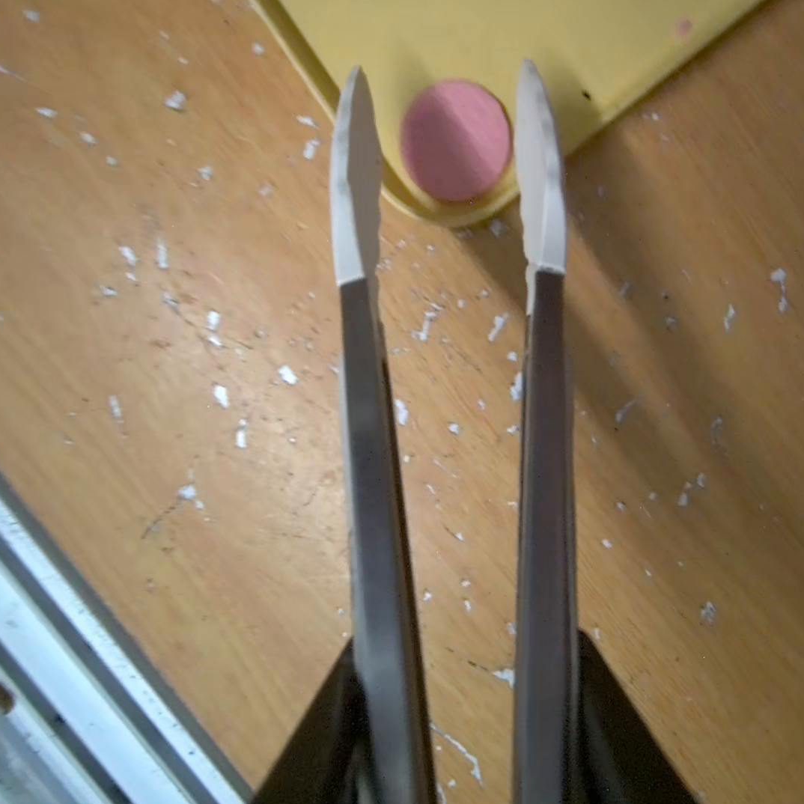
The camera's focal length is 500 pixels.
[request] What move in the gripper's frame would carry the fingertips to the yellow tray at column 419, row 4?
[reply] Left by 16 mm, up by 120 mm and forward by 172 mm.
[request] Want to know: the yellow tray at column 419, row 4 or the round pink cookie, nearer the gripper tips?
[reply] The round pink cookie.
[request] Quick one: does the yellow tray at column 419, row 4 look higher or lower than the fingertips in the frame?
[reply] Higher.
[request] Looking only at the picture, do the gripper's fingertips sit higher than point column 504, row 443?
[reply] No.
